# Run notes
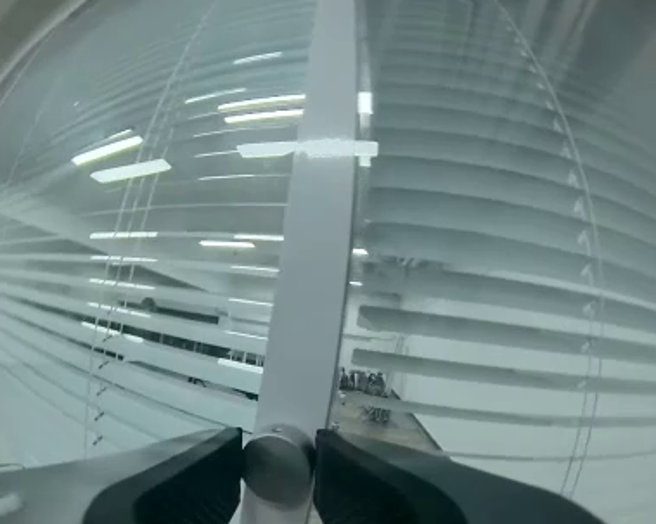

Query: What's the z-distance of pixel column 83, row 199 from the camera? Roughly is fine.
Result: 20 centimetres
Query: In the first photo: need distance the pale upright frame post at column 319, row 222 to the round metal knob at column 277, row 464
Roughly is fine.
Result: 11 centimetres
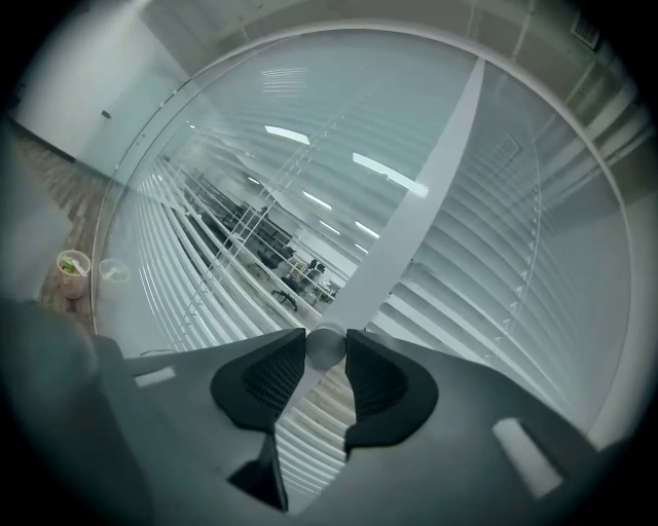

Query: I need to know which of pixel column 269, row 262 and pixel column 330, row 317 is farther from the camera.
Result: pixel column 269, row 262
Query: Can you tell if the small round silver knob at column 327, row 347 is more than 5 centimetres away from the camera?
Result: yep
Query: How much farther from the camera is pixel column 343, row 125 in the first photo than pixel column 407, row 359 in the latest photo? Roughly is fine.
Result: 8 centimetres
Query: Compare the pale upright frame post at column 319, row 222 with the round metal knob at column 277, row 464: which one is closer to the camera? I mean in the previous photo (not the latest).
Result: the round metal knob
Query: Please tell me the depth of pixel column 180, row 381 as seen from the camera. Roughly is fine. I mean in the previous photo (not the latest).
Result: 14 centimetres
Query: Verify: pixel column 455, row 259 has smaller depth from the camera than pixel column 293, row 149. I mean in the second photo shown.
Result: yep
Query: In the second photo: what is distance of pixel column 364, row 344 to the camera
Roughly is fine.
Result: 8 centimetres
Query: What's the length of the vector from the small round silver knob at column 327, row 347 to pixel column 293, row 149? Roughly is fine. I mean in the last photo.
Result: 24 centimetres
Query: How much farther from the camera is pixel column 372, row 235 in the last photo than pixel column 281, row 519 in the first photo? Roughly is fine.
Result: 7 centimetres
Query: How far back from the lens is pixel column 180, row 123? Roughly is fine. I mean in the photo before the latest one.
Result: 20 centimetres
